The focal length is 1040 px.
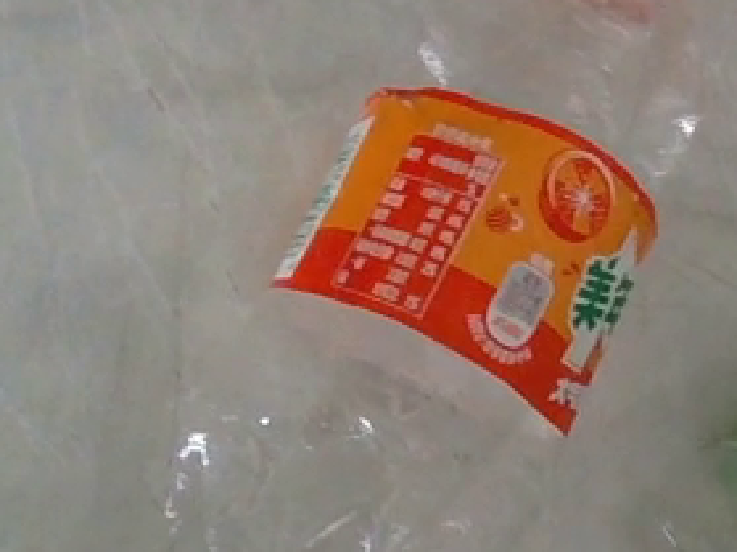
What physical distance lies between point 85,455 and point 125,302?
0.098ft

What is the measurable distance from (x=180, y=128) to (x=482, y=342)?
0.08 meters

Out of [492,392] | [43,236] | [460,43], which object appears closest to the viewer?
[492,392]

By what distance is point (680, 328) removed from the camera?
0.754 feet

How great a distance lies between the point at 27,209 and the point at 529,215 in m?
0.10

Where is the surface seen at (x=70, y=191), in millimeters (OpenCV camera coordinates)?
(-57, -16, 202)

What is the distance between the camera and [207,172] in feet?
0.68

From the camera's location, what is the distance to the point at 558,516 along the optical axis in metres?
0.22

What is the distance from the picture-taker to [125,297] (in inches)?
8.02

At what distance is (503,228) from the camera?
0.538 ft

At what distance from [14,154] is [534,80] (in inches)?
4.25

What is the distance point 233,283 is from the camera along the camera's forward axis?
0.21m

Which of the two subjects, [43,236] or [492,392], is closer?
[492,392]

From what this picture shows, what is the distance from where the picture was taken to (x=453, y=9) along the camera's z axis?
221 millimetres

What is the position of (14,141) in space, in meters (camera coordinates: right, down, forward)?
(-0.067, -0.026, 0.200)

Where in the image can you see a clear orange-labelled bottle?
(482, 289)

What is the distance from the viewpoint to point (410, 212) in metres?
0.17
